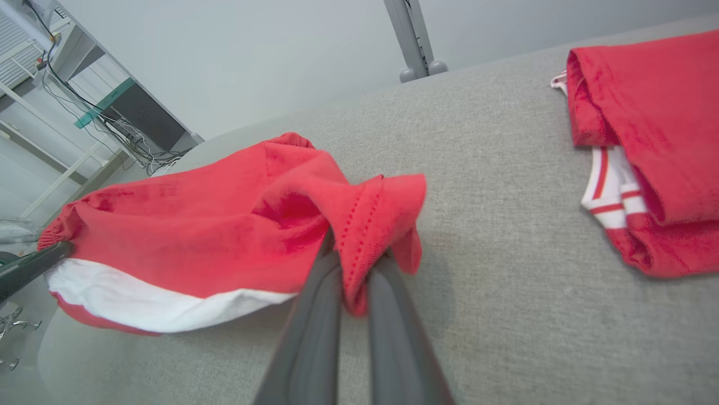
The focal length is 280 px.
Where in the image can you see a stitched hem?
(365,225)

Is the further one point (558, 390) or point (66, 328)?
point (66, 328)

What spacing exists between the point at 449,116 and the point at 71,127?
3281 millimetres

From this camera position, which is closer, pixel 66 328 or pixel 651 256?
pixel 651 256

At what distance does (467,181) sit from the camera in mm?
202

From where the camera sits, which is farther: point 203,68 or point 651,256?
point 203,68

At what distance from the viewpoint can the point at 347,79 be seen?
736 mm

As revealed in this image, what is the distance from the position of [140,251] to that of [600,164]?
0.294 meters

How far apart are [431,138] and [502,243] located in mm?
125

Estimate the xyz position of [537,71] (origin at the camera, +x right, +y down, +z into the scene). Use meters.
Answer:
(0.174, -0.127, 0.264)

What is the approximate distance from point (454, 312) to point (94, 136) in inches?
128.76

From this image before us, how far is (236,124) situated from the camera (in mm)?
1033

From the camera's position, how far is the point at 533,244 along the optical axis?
15.5cm

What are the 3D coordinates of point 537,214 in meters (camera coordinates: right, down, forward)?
(0.107, 0.008, 0.165)

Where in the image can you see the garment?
(185, 225)

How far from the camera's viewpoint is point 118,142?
6.073 ft

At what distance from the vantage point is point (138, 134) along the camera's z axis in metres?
1.831

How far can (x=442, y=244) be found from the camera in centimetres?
17.9

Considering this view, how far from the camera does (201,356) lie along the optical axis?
0.704 ft
